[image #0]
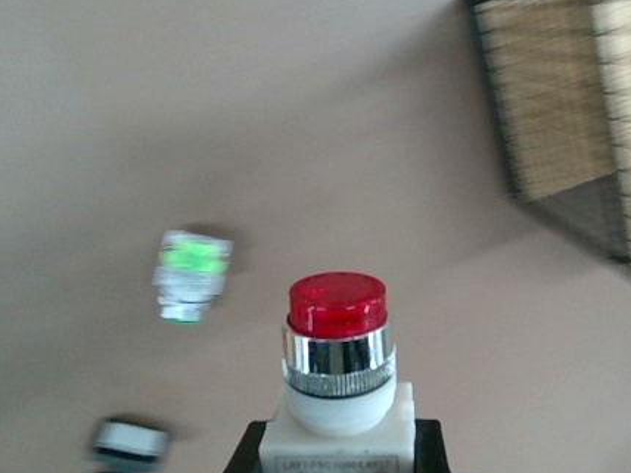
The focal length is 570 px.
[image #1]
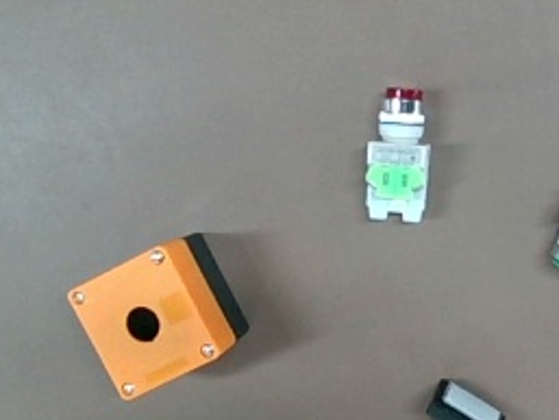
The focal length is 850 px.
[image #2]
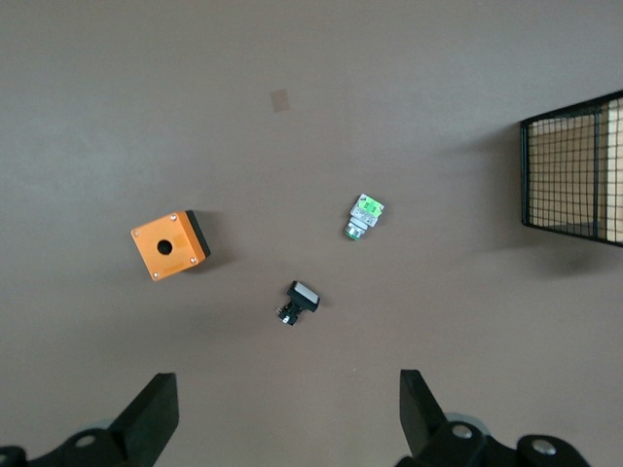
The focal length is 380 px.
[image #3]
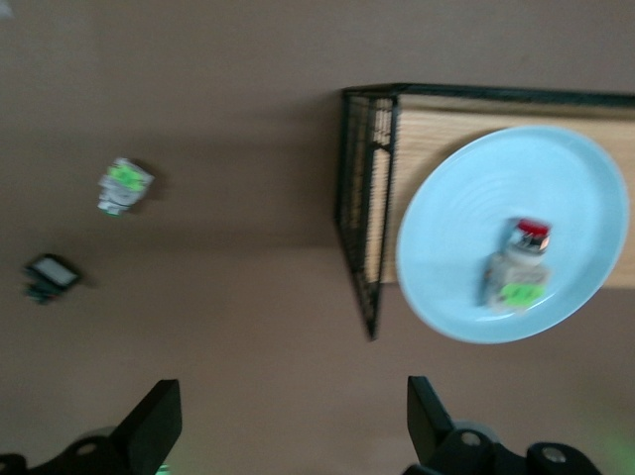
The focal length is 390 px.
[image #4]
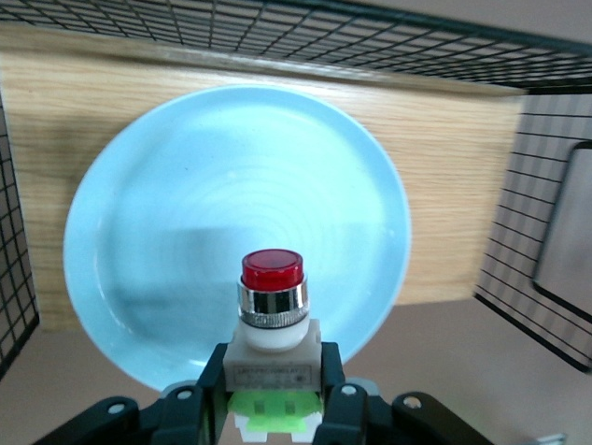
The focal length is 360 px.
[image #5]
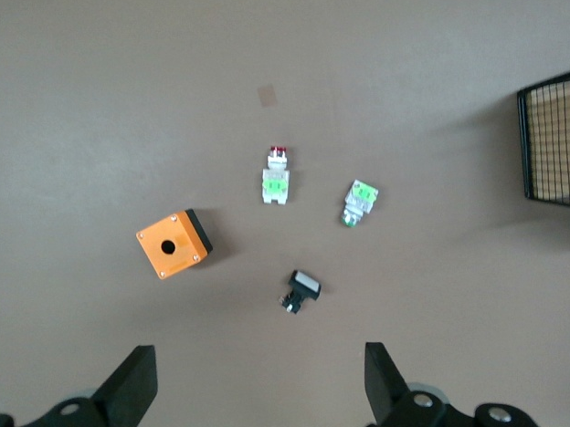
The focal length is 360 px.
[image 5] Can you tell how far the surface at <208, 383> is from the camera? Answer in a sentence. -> It's 60.5cm away.
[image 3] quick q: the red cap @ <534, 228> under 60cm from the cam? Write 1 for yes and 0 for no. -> 1
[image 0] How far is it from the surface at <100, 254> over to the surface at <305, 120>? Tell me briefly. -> Roughly 17.2cm in a straight line.
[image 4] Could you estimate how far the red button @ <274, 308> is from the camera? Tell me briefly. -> Around 13.2cm.
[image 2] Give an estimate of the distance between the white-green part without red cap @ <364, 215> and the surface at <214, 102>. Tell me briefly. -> ~27.2cm
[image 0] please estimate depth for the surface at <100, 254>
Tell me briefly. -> Around 42.0cm.
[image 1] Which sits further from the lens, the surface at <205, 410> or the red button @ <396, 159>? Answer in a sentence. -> The surface at <205, 410> is the more distant one.
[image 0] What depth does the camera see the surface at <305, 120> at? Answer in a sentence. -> Its depth is about 40.1cm.
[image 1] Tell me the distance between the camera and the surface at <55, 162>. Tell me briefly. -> Estimated at 60.2cm.
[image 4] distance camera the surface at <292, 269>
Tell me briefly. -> 13.4cm, roughly.
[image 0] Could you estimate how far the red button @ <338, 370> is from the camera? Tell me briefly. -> Maybe 13.2cm.
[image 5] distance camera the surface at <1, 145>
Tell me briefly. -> 57.1cm, roughly.
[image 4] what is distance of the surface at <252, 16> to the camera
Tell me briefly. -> Roughly 12.0cm from the viewpoint.
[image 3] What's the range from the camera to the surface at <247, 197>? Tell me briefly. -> Approximately 46.0cm.
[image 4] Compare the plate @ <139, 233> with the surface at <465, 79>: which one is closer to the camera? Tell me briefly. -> The plate @ <139, 233>.
